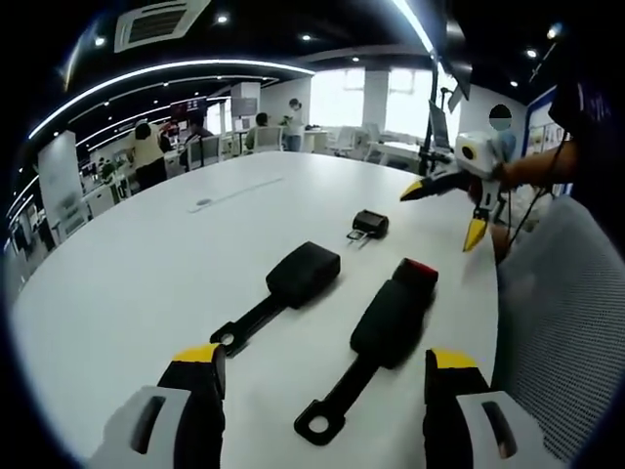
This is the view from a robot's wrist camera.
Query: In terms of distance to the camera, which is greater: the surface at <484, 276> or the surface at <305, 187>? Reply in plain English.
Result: The surface at <305, 187> is more distant.
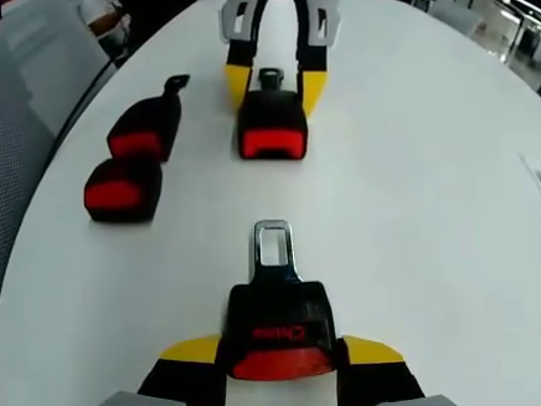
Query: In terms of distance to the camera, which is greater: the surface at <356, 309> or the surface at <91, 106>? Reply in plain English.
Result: The surface at <91, 106> is more distant.
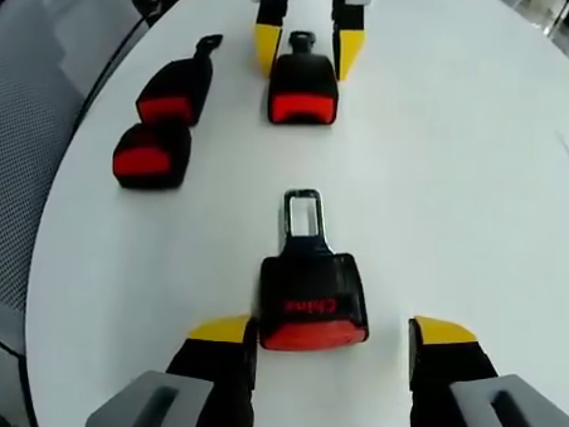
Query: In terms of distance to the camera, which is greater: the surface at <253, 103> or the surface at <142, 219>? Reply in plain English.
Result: The surface at <253, 103> is more distant.
